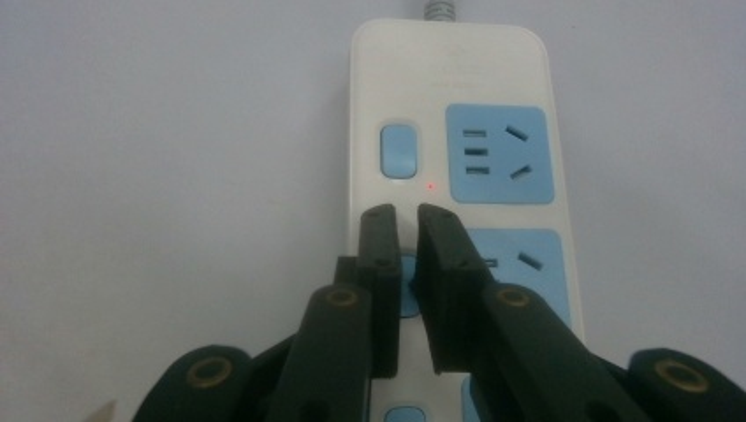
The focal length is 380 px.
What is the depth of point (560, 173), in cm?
12.5
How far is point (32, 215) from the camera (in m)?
0.137
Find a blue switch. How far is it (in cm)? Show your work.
Position in the image: (396, 134)
Edges: (398, 125), (398, 178)
Span in pixels = 178 - 125 = 53 px
True span ≈ 1.8 cm
Distance = focal length * true span / span in pixels = 380 * 1.8 / 53 = 12.9 cm
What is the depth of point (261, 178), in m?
0.147
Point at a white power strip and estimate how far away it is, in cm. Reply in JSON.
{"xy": [454, 138], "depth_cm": 12.5}
